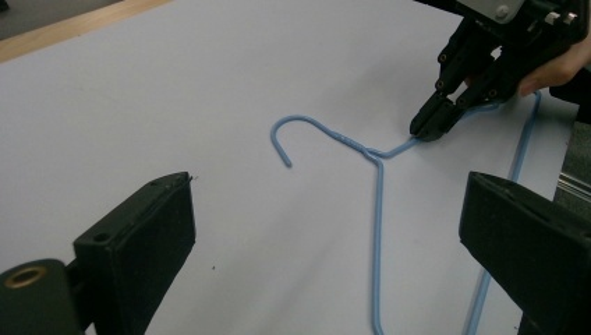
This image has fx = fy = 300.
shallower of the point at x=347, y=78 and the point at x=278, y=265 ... The point at x=278, y=265
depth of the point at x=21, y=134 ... 25.5 cm
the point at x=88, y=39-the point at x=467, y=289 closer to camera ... The point at x=467, y=289
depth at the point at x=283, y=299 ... 18.4 cm
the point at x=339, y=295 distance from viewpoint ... 18.7 cm
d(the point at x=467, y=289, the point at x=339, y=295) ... 8.4 cm
